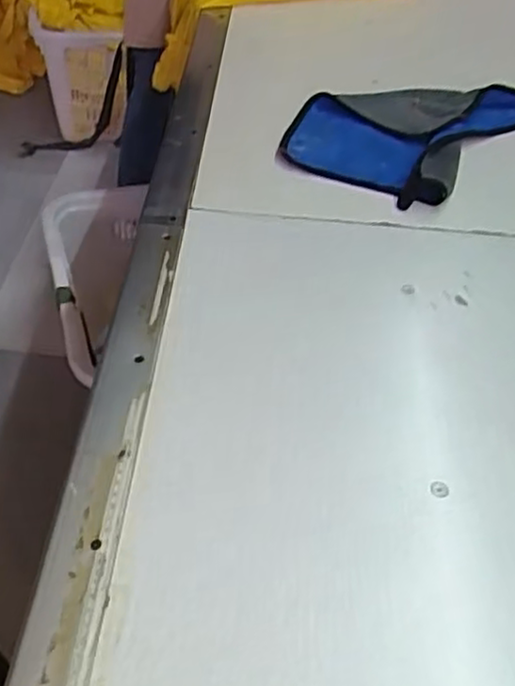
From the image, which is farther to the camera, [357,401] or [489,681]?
[357,401]

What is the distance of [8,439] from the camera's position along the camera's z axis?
5.732 ft

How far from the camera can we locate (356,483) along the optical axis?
587 millimetres

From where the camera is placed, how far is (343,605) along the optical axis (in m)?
0.512

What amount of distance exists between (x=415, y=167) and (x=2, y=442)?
1255 millimetres

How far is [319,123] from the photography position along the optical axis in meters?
1.037

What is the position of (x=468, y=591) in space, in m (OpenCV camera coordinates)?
(0.151, 0.178, 0.513)

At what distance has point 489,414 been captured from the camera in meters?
0.640

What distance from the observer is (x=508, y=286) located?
0.787m

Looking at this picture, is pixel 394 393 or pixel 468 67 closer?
pixel 394 393

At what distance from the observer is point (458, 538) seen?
544 millimetres

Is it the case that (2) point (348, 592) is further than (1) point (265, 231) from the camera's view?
No

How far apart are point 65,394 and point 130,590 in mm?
1317

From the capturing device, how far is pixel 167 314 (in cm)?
70.5

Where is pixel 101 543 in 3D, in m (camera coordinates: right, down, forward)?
(-0.112, 0.143, 0.512)

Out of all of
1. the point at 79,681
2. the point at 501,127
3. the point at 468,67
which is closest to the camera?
the point at 79,681

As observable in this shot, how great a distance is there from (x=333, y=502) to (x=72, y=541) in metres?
0.205

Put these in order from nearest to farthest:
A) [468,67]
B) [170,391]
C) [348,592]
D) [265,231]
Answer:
[348,592] < [170,391] < [265,231] < [468,67]

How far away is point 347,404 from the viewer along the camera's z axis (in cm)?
64.4

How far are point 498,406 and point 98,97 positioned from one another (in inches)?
96.91

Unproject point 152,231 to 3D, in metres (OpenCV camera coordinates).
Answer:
(-0.118, -0.125, 0.805)

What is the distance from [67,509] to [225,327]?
25.5 cm

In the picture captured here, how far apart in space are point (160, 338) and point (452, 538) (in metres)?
0.315
